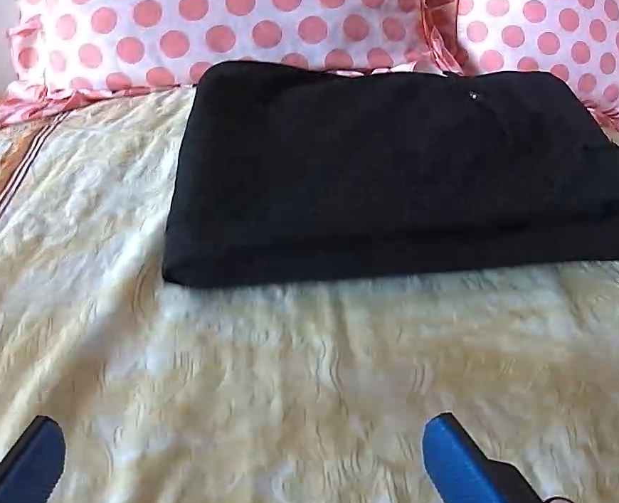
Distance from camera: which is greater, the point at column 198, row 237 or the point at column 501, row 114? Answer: The point at column 501, row 114.
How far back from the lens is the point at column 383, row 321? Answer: ~17.4 centimeters.
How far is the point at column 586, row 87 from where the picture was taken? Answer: ~43.0 centimeters.
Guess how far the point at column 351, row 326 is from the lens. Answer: ~17.1 centimeters.
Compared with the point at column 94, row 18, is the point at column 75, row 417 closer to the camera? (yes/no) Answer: Yes.
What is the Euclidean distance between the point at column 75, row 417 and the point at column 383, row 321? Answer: ~12.3 centimeters.
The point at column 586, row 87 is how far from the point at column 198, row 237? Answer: ~50.5 centimeters.
